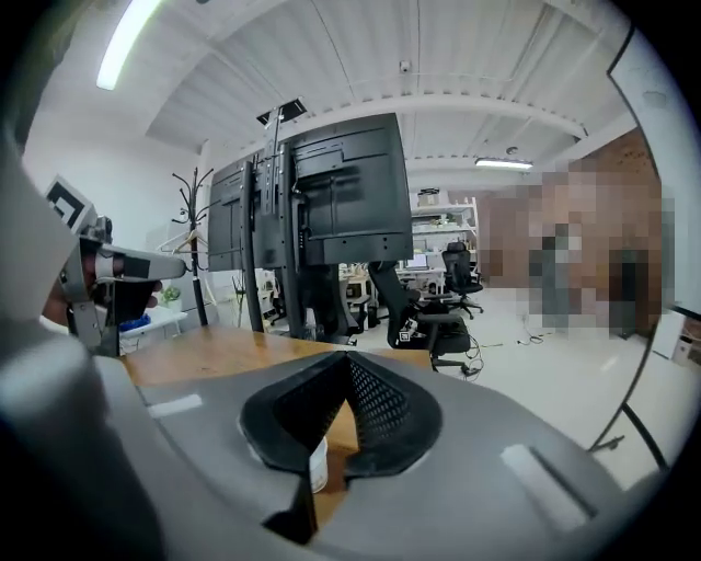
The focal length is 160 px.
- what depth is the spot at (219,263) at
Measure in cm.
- roughly 77.0 cm
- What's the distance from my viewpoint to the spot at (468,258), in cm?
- roughly 246.9 cm
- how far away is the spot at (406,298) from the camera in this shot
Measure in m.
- roughly 1.311 m
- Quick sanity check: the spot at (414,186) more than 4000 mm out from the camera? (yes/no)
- no
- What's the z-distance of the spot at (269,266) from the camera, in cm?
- roughly 66.7 cm
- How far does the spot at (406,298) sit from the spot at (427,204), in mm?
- roughly 2262 mm
